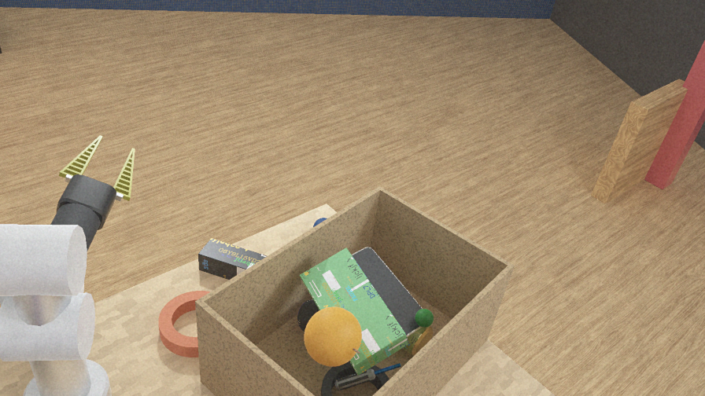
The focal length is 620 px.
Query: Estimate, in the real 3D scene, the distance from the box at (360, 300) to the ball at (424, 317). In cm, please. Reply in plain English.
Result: Somewhere around 12.3 cm.
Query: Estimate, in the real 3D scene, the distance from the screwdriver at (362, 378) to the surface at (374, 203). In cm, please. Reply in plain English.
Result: Somewhere around 29.0 cm.
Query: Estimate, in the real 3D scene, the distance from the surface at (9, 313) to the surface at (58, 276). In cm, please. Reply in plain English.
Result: Somewhere around 9.6 cm.
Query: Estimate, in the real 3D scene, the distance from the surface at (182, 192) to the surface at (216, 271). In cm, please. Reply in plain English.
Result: Somewhere around 168.3 cm.
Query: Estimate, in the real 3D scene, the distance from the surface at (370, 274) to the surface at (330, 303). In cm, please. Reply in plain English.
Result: Somewhere around 13.1 cm.
